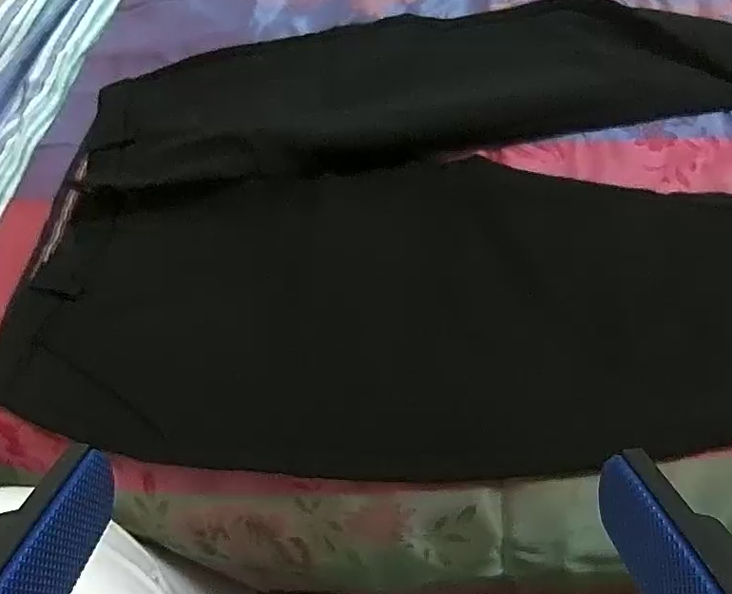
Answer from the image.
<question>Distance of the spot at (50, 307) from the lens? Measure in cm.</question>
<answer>37 cm</answer>
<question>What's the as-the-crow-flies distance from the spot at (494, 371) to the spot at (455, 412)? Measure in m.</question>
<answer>0.03 m</answer>
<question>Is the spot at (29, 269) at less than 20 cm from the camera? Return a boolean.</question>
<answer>false</answer>
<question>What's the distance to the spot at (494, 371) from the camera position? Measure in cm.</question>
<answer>30 cm</answer>
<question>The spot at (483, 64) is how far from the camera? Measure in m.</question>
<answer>0.45 m</answer>
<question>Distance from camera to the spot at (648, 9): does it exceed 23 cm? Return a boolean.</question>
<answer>true</answer>
